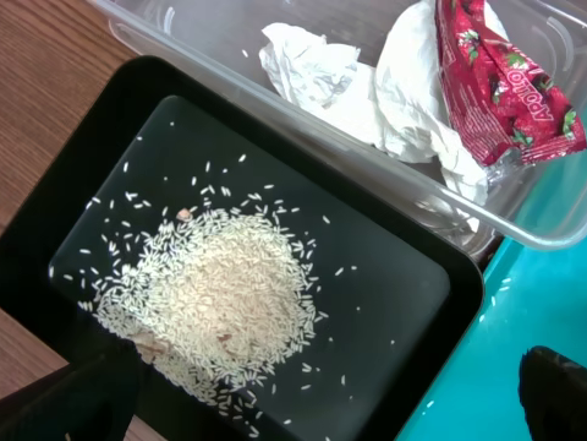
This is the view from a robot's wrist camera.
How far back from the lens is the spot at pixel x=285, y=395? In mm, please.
Around 266 mm.
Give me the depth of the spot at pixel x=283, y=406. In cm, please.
Around 26.5 cm.
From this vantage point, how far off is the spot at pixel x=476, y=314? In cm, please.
Around 21.4 cm.
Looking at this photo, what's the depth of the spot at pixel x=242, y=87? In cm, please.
Around 19.0 cm.
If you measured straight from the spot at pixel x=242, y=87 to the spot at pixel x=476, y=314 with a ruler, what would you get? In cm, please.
Around 17.2 cm.
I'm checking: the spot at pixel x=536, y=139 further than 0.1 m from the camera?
Yep.
